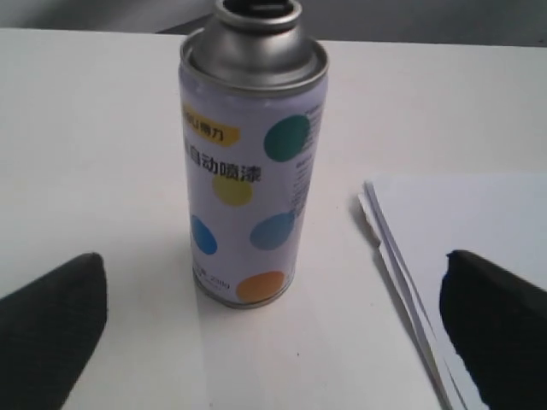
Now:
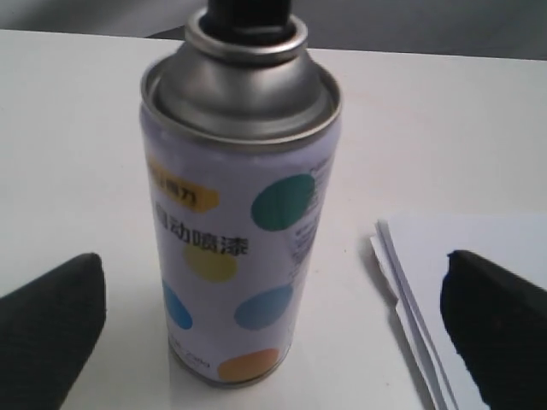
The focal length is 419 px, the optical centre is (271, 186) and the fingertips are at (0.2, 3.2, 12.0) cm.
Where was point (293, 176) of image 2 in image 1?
[293, 116]
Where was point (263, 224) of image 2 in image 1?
[272, 155]
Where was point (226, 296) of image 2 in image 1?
[244, 219]
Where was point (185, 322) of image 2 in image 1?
[210, 248]
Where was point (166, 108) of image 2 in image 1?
[199, 67]
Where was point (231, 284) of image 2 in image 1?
[248, 207]
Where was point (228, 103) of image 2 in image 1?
[246, 61]
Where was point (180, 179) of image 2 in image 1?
[212, 121]
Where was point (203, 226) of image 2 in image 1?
[228, 159]
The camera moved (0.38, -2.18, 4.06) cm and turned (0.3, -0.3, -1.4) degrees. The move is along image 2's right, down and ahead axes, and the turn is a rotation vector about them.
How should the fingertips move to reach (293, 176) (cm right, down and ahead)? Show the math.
Same point in image 1: (293, 116)
Lens distortion: small
With the camera's turn undone = (293, 116) rotated by (-0.3, 0.3, 1.4) degrees = (297, 119)
Disparity in y = 119 - 176 = -57 px
Pixels from centre = 119 - 186 = -67 px
Depth = (focal length × move down - pixels from centre × move ahead) / disparity = (419 × (-2.18) - (-67) × 4.06) / (-57) = (-913.42 - (-272.02)) / (-57) = -641.4 / (-57) = 11.3 cm
Right of the camera = (x - centre x) × depth / focal length = (293 - 271) × 11.3 / 419 = 0.6 cm
Down from the camera = (y - centre y) × depth / focal length = (176 - 186) × 11.3 / 419 = -0.3 cm
From the fingertips = (right, down, depth) - fingertips = (0.6, -0.3, 11.3) - (0.2, 3.2, 12.0) = (0.4, -3.5, -0.7) cm
Would the fingertips close on that exact spot? no
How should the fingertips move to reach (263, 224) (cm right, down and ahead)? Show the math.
Same point in image 1: (272, 155)
Lens distortion: small
With the camera's turn undone = (272, 155) rotated by (-0.3, 0.3, 1.4) degrees = (275, 157)
Disparity in y = 157 - 224 = -67 px
Pixels from centre = 157 - 186 = -29 px
Depth = (focal length × move down - pixels from centre × move ahead) / disparity = (419 × (-2.18) - (-29) × 4.06) / (-67) = (-913.42 - (-117.74)) / (-67) = -795.68 / (-67) = 11.9 cm
Right of the camera = (x - centre x) × depth / focal length = (263 - 271) × 11.9 / 419 = -0.2 cm
Down from the camera = (y - centre y) × depth / focal length = (224 - 186) × 11.9 / 419 = 1.1 cm
From the fingertips = (right, down, depth) - fingertips = (-0.2, 1.1, 11.9) - (0.2, 3.2, 12.0) = (-0.4, -2.1, -0.1) cm
Would the fingertips close on that exact spot? no
